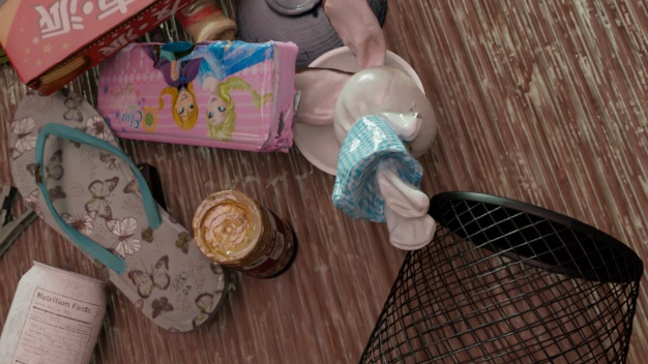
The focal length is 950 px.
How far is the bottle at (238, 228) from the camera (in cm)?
74.5
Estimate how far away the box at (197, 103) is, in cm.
78.4
